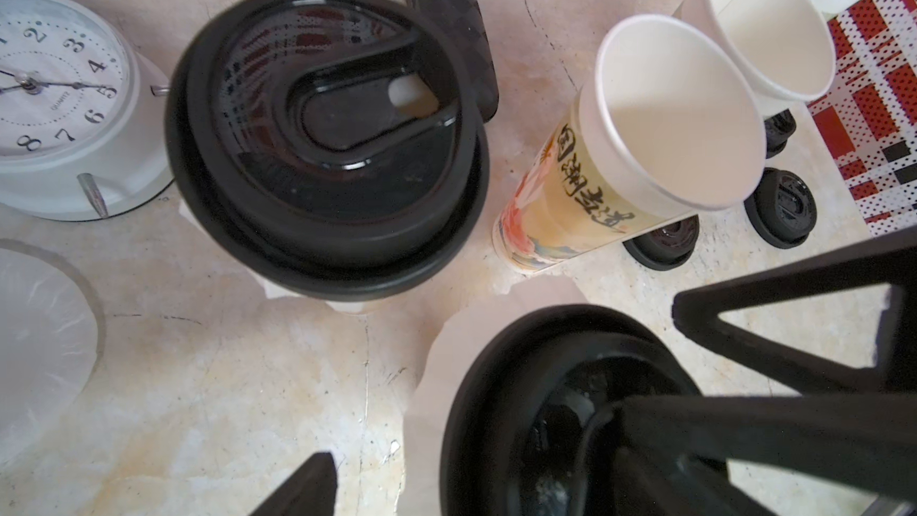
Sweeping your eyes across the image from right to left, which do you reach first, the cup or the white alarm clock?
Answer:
The cup
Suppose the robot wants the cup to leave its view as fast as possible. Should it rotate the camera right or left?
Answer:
Left
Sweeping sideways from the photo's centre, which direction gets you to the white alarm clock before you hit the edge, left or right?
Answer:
Left
